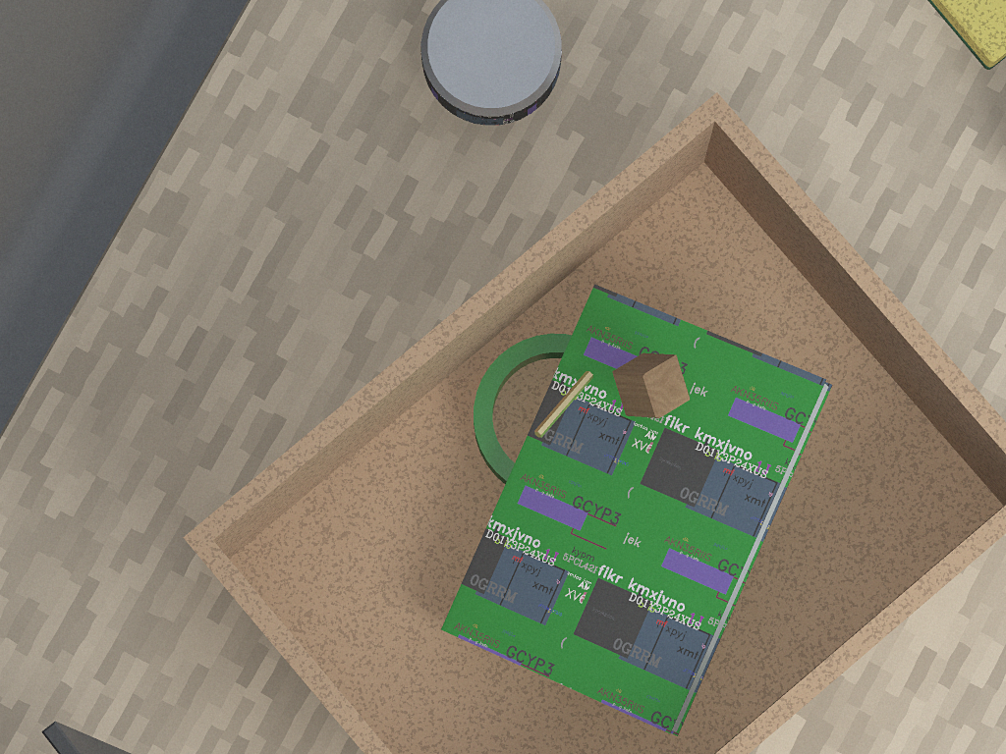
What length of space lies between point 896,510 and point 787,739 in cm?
15.3

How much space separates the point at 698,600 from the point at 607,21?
37.4cm

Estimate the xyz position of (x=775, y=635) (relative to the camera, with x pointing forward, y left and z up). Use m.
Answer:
(2.193, -0.163, -0.155)

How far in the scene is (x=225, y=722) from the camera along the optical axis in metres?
2.189

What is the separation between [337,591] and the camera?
2197 mm

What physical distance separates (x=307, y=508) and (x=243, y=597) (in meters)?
0.137

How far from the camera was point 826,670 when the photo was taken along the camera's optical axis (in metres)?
2.073

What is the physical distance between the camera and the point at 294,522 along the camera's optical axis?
7.227 feet

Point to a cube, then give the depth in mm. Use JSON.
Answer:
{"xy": [650, 385], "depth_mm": 2106}

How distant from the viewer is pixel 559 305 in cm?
222.2

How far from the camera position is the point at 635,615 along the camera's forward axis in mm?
2128

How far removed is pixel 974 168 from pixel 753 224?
140 mm

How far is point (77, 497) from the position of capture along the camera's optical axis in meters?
2.208

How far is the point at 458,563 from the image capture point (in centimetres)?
219.9

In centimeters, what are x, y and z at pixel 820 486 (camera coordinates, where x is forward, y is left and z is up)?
(220.6, -19.1, -6.6)
